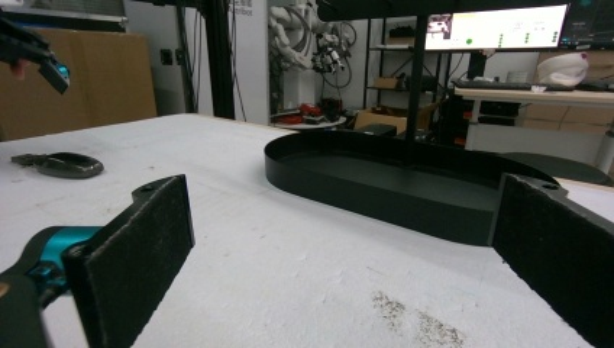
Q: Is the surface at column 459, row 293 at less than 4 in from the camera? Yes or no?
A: no
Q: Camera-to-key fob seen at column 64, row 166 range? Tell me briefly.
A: 13.9 in from the camera.
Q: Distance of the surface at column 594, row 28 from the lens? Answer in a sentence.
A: It's 51.9 in away.
